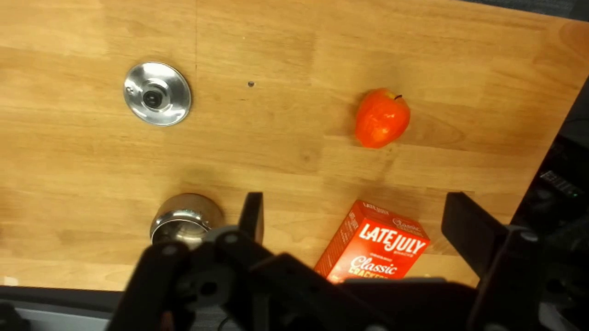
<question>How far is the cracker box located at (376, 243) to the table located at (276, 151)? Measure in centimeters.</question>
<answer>I'd say 23.1 centimeters.</answer>
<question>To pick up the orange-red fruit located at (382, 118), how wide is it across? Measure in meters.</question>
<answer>Maybe 0.076 meters.</answer>
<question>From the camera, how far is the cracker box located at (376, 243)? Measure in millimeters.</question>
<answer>The depth is 575 millimeters.</answer>
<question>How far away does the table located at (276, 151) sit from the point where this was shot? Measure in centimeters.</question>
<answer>I'd say 55.3 centimeters.</answer>
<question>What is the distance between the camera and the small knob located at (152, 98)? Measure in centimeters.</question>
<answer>Maybe 47.2 centimeters.</answer>
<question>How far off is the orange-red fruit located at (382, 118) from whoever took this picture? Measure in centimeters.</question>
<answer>Its depth is about 46.5 centimeters.</answer>
